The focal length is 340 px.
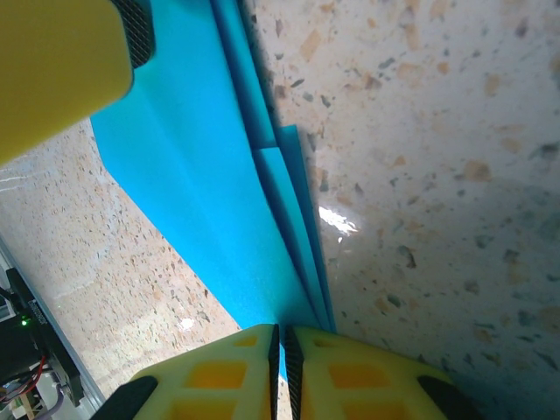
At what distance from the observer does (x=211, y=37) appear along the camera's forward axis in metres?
0.074

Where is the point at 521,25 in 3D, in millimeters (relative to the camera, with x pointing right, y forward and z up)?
(30, 43, 24)

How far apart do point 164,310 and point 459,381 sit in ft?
0.398

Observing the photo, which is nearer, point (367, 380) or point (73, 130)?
point (367, 380)

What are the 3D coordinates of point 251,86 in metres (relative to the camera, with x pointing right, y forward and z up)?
(-0.006, 0.074, 0.027)

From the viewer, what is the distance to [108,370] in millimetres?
262

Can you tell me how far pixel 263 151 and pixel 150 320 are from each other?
0.414 ft

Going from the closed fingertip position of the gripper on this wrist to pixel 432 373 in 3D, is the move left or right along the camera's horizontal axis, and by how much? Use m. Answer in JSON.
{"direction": "right", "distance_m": 0.027}

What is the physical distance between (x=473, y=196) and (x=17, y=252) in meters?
0.494

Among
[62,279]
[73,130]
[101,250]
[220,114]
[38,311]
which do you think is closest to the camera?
[220,114]

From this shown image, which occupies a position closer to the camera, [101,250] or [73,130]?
[73,130]

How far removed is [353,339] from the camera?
7.8cm

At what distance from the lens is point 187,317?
0.136 m

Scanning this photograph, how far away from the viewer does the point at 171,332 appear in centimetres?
15.3

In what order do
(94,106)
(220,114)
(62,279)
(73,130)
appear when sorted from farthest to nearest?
(62,279) → (73,130) → (220,114) → (94,106)

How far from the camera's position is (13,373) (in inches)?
14.77

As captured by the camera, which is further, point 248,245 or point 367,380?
point 248,245

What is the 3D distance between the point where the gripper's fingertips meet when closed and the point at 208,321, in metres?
0.042

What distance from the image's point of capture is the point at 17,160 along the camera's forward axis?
0.848 feet

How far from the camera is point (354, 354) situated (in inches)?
2.79

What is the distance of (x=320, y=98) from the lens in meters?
0.066

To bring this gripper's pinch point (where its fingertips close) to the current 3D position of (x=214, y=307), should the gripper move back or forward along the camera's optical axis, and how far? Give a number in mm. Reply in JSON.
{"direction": "forward", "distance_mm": 25}

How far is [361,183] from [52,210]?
0.236 meters

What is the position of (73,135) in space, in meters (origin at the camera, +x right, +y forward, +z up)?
(-0.099, 0.162, 0.037)

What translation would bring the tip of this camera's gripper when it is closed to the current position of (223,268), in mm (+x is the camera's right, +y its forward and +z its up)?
(-19, 10, 18)

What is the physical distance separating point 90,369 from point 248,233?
1.028 feet

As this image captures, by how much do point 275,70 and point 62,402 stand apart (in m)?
0.543
